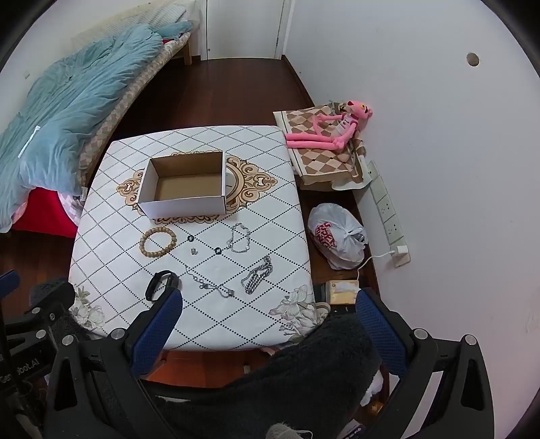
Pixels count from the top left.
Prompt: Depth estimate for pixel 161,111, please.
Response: about 1225 millimeters

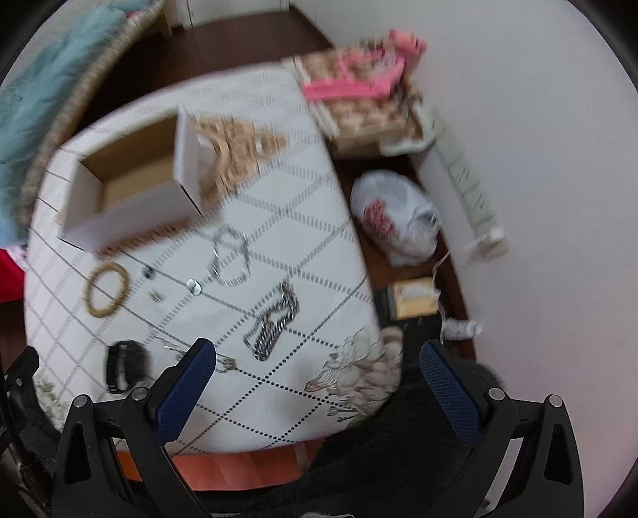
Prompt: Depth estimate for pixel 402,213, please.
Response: about 580 millimeters

